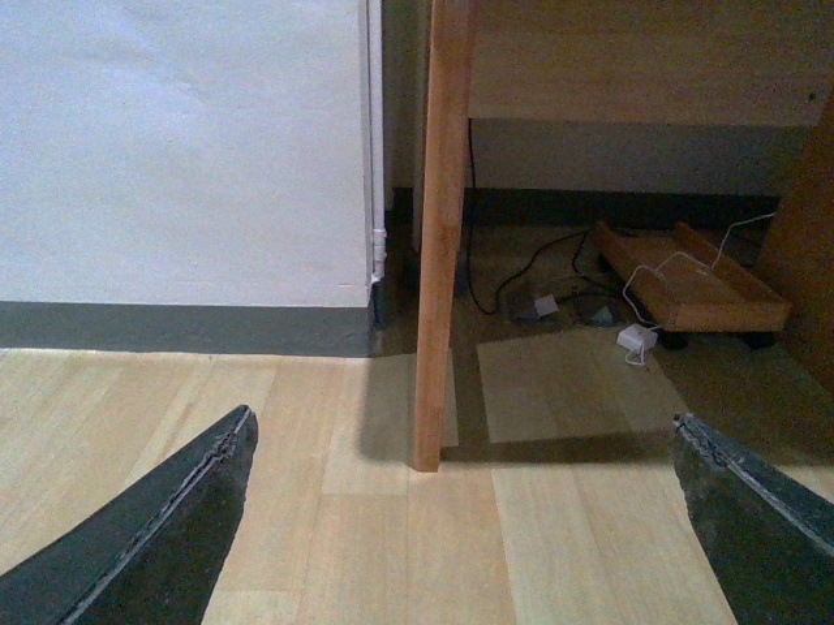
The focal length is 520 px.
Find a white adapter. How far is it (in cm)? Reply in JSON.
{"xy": [639, 339], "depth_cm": 103.3}
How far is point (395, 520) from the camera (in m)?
0.69
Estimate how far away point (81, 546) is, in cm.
6.5
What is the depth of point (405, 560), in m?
0.64
